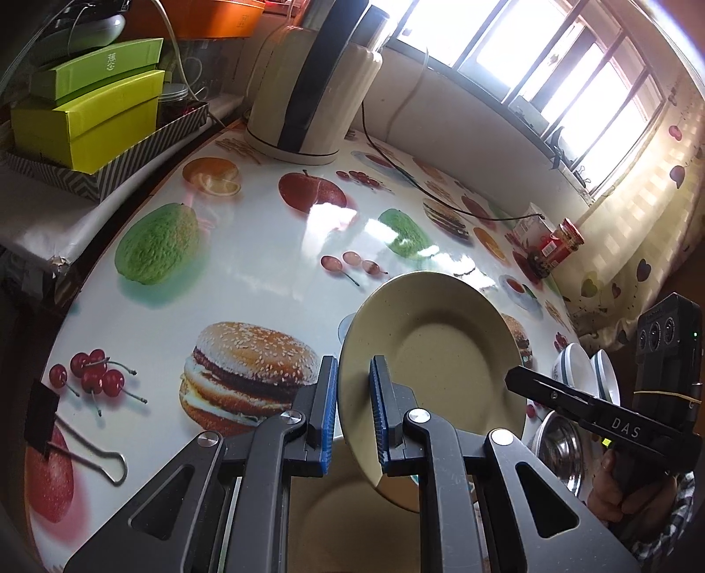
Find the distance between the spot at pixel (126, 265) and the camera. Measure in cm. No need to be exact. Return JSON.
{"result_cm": 16}
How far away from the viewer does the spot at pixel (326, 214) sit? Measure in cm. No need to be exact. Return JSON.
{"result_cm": 28}
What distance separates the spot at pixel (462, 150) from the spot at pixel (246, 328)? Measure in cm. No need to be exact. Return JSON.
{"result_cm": 59}
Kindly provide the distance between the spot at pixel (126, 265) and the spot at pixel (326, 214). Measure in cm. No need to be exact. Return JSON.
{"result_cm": 21}
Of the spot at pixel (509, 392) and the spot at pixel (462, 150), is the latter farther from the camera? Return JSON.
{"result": true}
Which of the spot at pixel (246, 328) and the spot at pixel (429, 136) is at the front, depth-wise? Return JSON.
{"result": "spot at pixel (246, 328)"}
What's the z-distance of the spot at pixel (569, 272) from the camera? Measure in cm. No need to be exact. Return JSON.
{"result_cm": 55}
